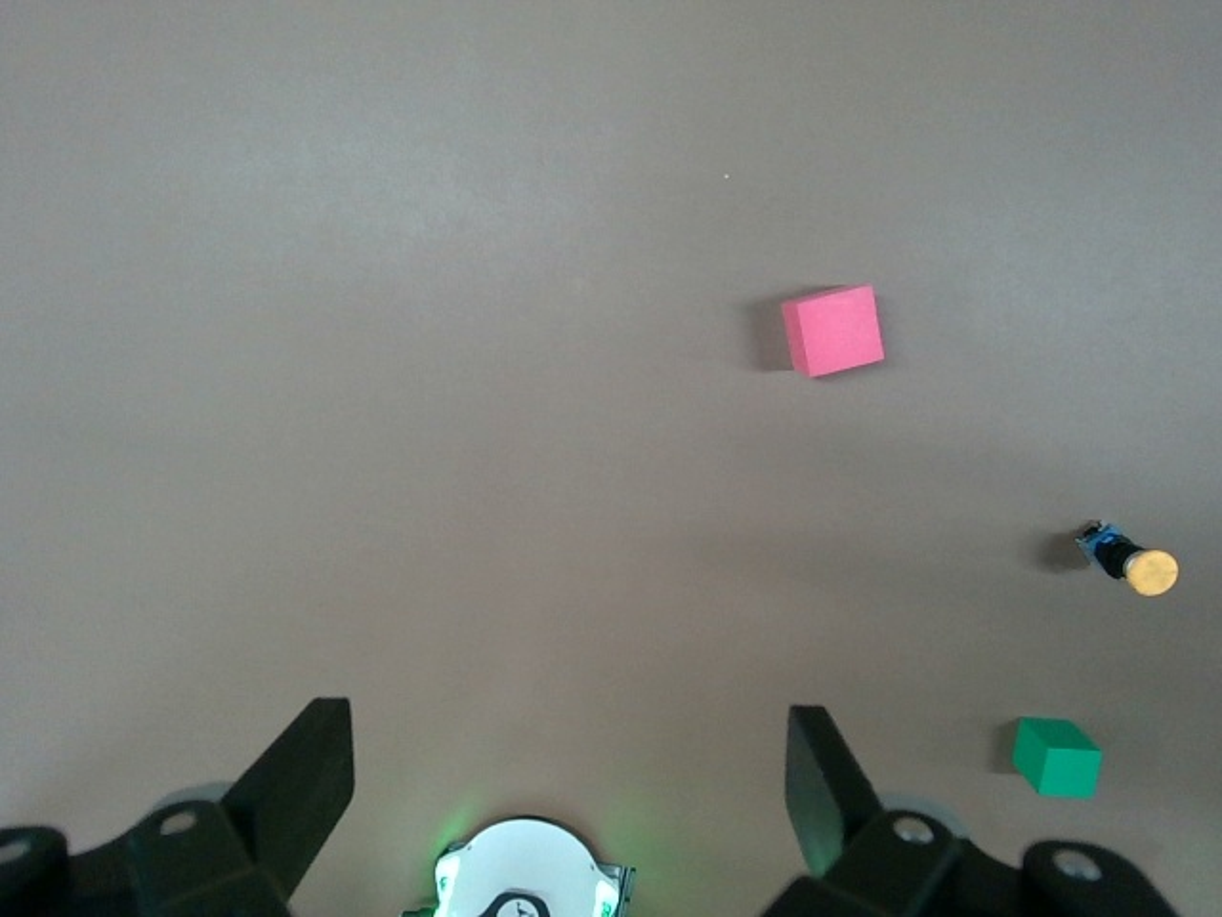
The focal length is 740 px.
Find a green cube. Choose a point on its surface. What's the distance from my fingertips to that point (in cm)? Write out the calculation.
Where the fingertips would meet: at (570, 746), depth ≈ 16.4 cm
Green cube: at (1058, 759), depth ≈ 66.6 cm
Ahead = object depth − fingertip depth = 66.6 − 16.4 = 50.2 cm
Right of the fingertips ≈ 41.2 cm
Down from the fingertips ≈ 20.4 cm
Total distance = √(ahead² + right² + down²) = √(50.2² + 41.2² + 20.4²) = 68.1 cm
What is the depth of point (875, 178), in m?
0.604
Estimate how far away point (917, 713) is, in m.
0.710
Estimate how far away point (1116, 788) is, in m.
0.724
